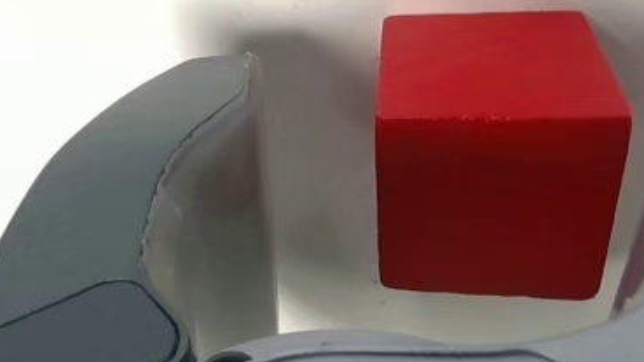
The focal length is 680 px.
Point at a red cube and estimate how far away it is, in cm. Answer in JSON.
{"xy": [500, 153], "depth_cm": 11.1}
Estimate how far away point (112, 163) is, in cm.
9.3
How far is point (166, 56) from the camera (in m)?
0.16
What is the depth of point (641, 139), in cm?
14.7
